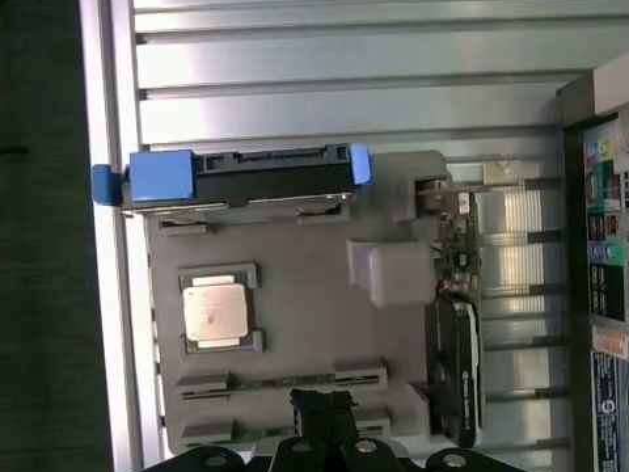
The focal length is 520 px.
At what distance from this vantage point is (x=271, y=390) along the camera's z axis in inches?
14.37

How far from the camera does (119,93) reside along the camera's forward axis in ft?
1.21

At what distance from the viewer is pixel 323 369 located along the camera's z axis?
0.37 m

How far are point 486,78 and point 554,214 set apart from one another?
11.5 cm

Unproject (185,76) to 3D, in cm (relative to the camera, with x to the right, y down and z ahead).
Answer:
(-9.3, -11.5, 37.3)

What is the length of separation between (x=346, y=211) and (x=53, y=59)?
1129 millimetres

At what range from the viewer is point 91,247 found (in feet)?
3.89

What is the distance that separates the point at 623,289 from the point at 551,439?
5.31 inches

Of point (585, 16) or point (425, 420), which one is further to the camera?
point (585, 16)

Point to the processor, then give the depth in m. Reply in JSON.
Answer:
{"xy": [219, 314], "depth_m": 0.352}

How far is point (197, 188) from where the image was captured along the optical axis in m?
0.22

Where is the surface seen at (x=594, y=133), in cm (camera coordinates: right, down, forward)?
(19.4, -7.1, 36.2)

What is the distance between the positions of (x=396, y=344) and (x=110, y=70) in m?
0.29

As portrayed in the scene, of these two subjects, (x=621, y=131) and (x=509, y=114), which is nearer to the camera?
(x=621, y=131)

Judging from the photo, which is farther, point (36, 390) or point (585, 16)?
point (36, 390)

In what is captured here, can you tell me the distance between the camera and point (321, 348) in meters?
0.37

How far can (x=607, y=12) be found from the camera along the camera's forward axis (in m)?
0.40

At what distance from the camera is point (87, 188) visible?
118.6 cm

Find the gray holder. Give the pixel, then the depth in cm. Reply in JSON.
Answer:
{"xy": [304, 314], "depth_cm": 36.8}
